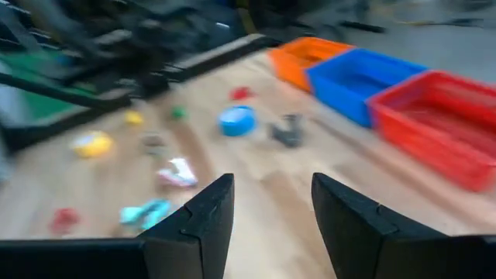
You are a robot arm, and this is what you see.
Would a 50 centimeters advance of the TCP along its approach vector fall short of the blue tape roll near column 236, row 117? No.
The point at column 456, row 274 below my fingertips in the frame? Yes.
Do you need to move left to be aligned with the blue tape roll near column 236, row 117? Yes.
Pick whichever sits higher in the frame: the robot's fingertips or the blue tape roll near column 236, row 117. The blue tape roll near column 236, row 117.
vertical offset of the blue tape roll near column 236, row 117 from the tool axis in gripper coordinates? Down 6.1 centimeters.
